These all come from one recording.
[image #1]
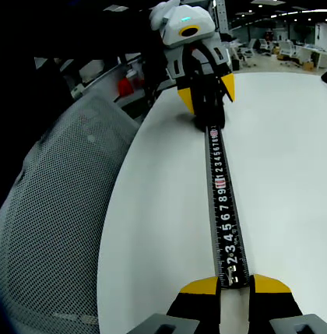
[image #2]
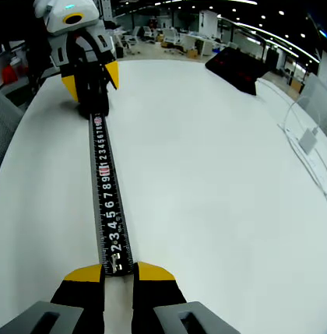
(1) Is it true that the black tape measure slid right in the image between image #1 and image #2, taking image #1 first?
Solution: no
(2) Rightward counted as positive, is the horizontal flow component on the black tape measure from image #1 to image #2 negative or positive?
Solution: negative
